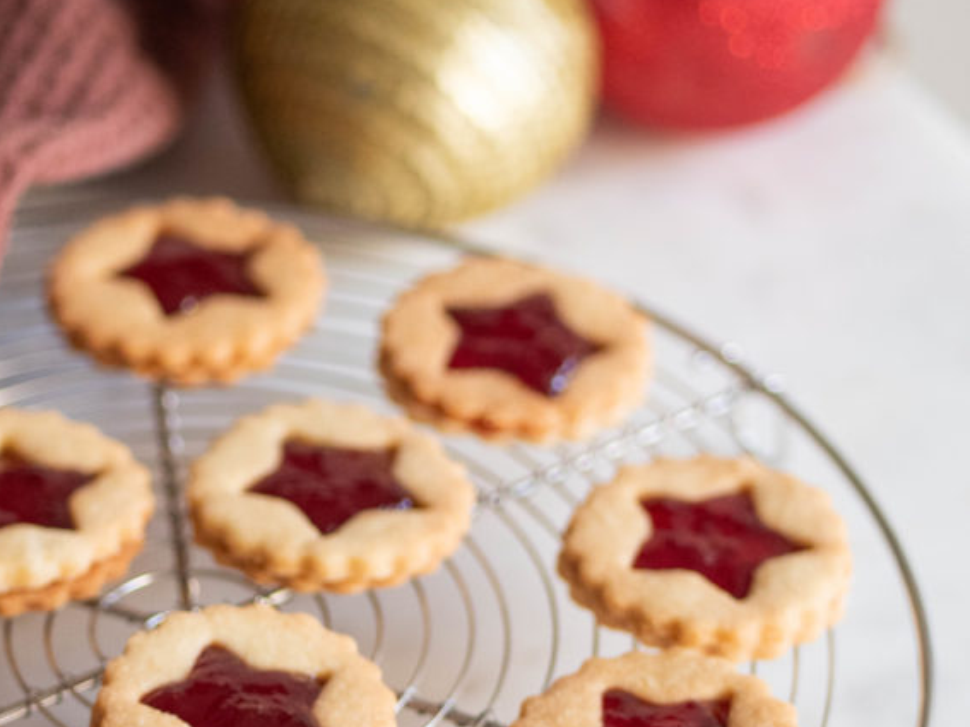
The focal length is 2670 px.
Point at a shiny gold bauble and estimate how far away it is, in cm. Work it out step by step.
Location: (413, 53)
Opposite edges: (238, 36), (596, 70)
Size in the image = sqrt((596 - 238)**2 + (70 - 36)**2) = 360 px
Physical size ~ 8.1 cm
Distance = focal length * physical size / size in the image = 2670 * 8.1 / 360 = 60.1 cm
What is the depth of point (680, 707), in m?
0.473
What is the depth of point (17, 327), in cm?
60.3
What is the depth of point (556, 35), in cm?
60.7
